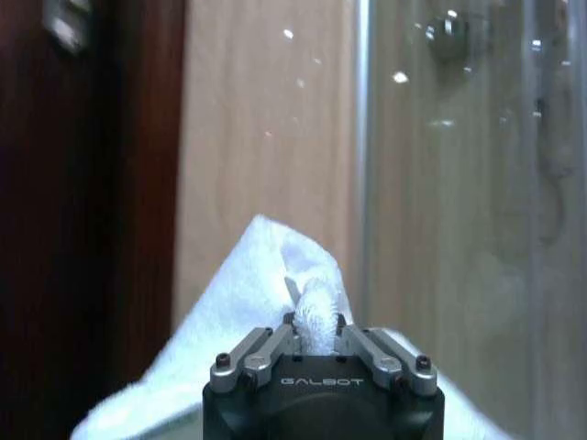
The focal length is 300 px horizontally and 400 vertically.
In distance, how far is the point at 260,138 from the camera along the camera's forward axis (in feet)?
1.913

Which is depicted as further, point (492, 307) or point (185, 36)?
point (492, 307)

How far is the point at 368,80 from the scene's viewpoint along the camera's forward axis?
826 millimetres

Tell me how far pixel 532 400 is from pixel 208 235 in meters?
0.635

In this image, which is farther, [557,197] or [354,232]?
[354,232]

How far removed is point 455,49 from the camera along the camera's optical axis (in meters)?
0.689

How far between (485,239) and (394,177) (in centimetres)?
23.0

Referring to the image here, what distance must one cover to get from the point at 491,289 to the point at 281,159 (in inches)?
18.73

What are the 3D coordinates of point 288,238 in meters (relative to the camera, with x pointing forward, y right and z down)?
(0.240, -0.007, 0.010)

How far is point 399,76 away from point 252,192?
469 millimetres

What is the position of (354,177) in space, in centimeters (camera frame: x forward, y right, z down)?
(80.8, 15.4, -9.1)

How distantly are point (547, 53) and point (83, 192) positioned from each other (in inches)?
33.67

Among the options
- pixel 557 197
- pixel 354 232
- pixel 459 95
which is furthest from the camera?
pixel 354 232

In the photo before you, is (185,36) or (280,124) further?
(280,124)

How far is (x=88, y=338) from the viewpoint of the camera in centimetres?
43.3

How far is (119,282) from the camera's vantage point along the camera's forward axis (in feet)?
1.279

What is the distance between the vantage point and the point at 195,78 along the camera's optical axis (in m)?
0.481

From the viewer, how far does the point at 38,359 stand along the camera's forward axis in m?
0.409

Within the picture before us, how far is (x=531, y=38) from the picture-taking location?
60.1 centimetres

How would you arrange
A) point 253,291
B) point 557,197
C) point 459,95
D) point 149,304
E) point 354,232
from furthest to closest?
point 354,232
point 459,95
point 557,197
point 149,304
point 253,291

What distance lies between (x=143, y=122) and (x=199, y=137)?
96mm

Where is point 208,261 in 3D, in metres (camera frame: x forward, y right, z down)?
(0.495, -0.146, 0.049)

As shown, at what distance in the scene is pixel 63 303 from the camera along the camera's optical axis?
0.424m
